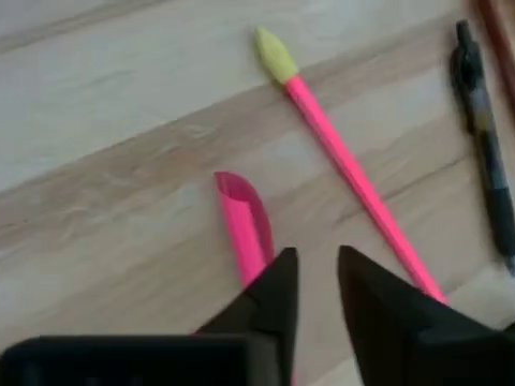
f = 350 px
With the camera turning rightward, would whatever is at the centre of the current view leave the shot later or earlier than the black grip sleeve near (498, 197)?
earlier
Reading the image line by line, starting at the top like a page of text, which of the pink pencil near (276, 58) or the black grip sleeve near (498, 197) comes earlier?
the pink pencil
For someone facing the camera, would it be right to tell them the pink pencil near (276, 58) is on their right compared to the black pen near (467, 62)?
yes
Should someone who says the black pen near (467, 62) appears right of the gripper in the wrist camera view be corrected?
no
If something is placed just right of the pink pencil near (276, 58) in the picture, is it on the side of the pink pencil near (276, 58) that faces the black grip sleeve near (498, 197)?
yes
